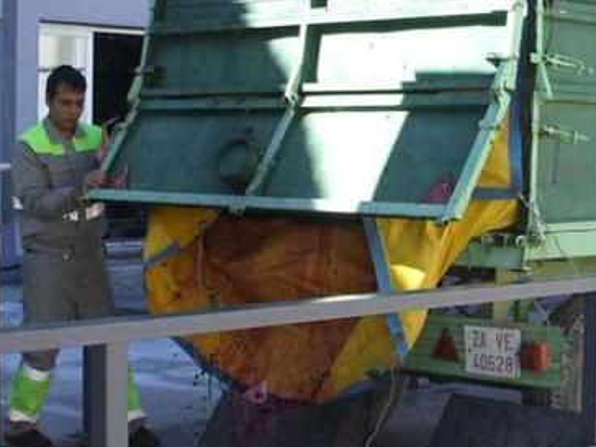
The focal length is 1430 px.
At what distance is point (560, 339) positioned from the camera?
237 inches

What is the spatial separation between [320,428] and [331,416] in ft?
0.26

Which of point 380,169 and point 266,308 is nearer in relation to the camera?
point 266,308

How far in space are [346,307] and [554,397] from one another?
268cm

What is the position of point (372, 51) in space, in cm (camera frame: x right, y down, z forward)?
(33, -76, 628)

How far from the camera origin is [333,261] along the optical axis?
20.7ft

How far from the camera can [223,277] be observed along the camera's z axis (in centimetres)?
679

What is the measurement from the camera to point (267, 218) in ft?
21.5

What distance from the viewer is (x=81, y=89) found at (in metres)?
6.81

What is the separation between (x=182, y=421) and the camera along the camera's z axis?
8072 mm

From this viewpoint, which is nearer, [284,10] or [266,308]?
[266,308]

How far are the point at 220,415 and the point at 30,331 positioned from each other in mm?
4008

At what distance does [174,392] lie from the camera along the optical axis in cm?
887

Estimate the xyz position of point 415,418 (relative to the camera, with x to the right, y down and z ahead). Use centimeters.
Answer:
(66, 110, 804)

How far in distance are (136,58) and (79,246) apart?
25.6 ft

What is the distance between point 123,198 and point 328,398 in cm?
140

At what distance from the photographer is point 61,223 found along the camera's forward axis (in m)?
6.83

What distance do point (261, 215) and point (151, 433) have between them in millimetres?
1571

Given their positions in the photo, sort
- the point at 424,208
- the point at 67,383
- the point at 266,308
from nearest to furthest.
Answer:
1. the point at 266,308
2. the point at 424,208
3. the point at 67,383

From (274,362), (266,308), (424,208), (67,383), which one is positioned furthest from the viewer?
(67,383)

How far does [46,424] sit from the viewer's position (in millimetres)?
7666

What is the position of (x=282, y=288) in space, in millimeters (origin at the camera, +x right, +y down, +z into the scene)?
(-70, 298, 6530)
